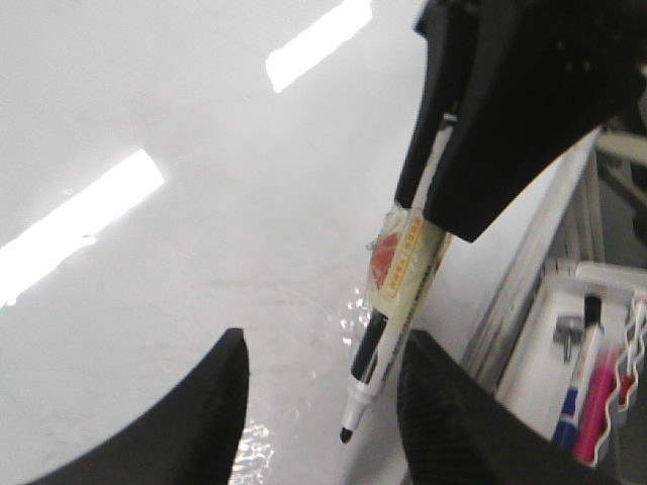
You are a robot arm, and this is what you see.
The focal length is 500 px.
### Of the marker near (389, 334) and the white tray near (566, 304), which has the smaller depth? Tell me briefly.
Going with the marker.

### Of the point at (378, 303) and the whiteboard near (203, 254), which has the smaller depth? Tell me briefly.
Going with the point at (378, 303).

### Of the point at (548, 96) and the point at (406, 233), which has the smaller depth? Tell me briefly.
Going with the point at (548, 96).

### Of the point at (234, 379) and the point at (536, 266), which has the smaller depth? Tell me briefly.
Going with the point at (234, 379).

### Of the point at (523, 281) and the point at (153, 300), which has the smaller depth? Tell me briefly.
Going with the point at (153, 300).

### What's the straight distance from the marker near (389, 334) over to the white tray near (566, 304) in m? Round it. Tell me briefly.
~0.40 m

